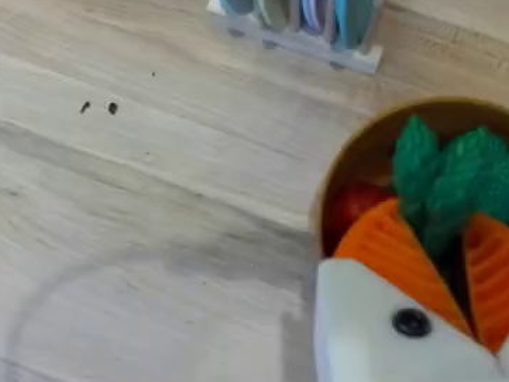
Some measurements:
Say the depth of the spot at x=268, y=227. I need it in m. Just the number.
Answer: 0.342
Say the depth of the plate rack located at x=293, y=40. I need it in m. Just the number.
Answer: 0.363
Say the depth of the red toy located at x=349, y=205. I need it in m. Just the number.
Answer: 0.281
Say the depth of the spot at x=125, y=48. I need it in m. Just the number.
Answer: 0.380
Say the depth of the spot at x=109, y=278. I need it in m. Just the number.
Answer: 0.340
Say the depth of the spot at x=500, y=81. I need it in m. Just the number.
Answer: 0.358
